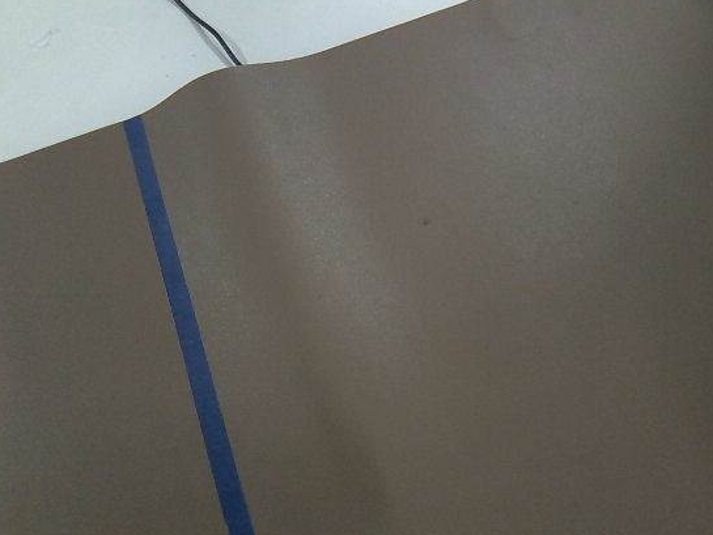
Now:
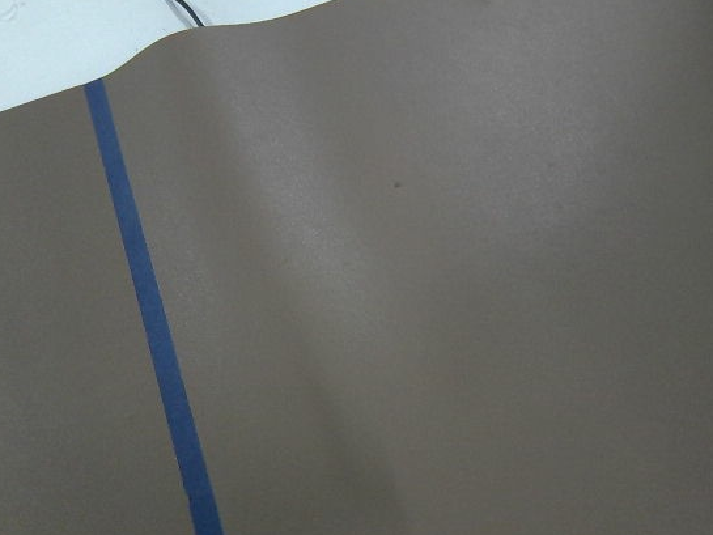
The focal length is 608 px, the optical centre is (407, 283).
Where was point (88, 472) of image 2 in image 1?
[133, 501]
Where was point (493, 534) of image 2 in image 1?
out of view
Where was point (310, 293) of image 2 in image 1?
[343, 329]
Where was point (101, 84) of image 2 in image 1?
[140, 121]
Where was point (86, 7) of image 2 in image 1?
[119, 34]
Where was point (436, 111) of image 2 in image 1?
[463, 149]
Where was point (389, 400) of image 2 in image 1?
[419, 435]
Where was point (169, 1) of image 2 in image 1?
[199, 29]
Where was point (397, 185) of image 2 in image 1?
[425, 222]
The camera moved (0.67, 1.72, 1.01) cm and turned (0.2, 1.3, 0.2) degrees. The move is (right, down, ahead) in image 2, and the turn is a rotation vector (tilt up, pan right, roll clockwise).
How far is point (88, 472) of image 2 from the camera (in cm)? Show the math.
Match in image 1: (133, 501)
Lens distortion: small
Without the rotation = (133, 501) rotated by (-0.2, -1.3, -0.2) degrees = (117, 507)
Disparity in y = 507 - 472 = 35 px
Pixels from centre = 507 - 283 = 224 px
Depth = (focal length × move down - pixels from centre × move ahead) / disparity = (608 × 1.72 - 224 × 1.01) / 35 = (1045.76 - 226.24) / 35 = 819.52 / 35 = 23.4 cm
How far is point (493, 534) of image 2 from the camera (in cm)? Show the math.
Match in image 1: out of view, so can't triangulate
Estimated depth ≈ 22.8 cm
